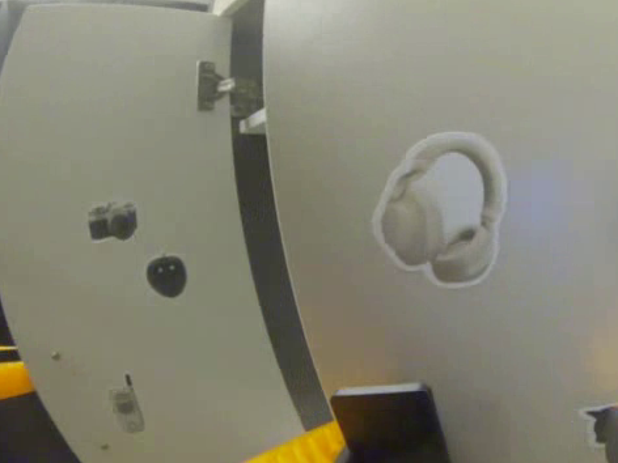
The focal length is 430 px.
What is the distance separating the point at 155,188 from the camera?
0.372m

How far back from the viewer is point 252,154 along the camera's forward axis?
0.450m

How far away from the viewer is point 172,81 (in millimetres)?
385

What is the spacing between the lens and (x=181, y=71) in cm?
39.1

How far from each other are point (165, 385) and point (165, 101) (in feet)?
0.931

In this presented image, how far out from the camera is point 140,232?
0.358 m

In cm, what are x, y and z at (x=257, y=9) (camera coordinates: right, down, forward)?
(-8.6, -27.6, 42.4)

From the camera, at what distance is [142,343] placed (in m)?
0.340

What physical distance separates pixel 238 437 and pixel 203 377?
0.254 ft

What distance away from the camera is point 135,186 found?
35.9 centimetres

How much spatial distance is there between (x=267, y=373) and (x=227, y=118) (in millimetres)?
293

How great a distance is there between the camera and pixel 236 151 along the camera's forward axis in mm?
434

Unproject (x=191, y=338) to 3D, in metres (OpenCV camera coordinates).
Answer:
(-0.116, 0.105, 0.373)

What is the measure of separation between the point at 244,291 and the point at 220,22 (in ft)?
1.066

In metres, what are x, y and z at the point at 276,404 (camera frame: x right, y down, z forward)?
(-0.048, 0.201, 0.416)

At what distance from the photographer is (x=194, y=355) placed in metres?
0.371
